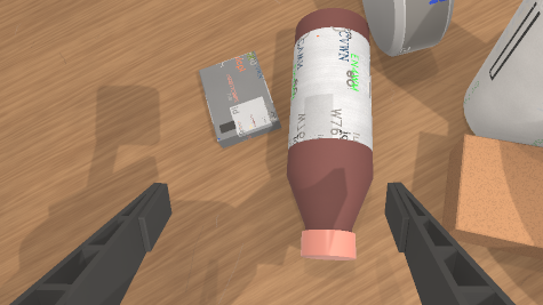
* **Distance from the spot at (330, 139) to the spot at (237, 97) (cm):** 9
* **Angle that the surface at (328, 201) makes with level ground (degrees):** 23
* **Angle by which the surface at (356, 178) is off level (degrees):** 46
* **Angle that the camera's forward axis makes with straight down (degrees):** 23
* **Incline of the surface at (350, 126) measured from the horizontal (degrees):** 28
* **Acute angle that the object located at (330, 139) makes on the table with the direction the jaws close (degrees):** 87
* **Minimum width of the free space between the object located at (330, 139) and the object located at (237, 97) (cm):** 1
